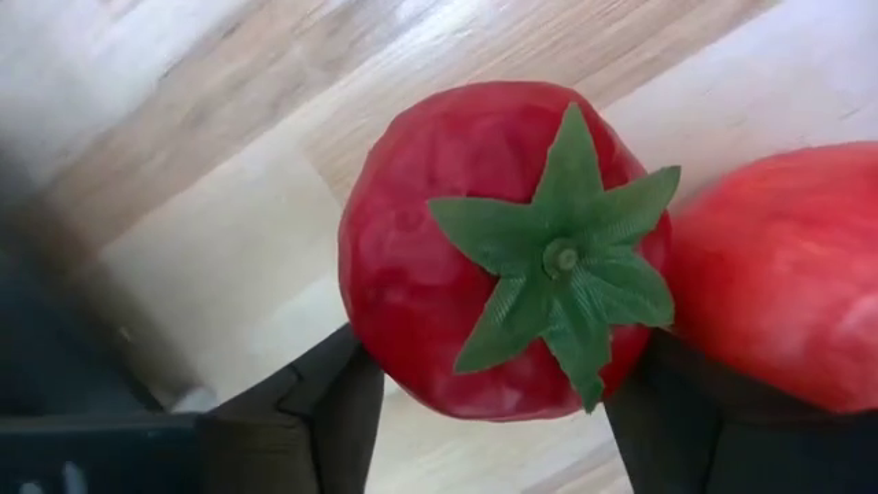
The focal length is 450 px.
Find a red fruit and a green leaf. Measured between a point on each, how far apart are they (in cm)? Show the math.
Red fruit: pixel (773, 280), depth ≈ 7.5 cm
Green leaf: pixel (513, 321), depth ≈ 6.7 cm
Gap across the image ≈ 4.6 cm
Depth gap = 7.5 - 6.7 = 0.8 cm
Distance = sqrt(gap across the image^2 + depth gap^2) = sqrt(4.6^2 + 0.8^2) = 4.7 cm
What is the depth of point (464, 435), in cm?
15.0
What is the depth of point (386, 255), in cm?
7.2
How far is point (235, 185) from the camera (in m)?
0.130
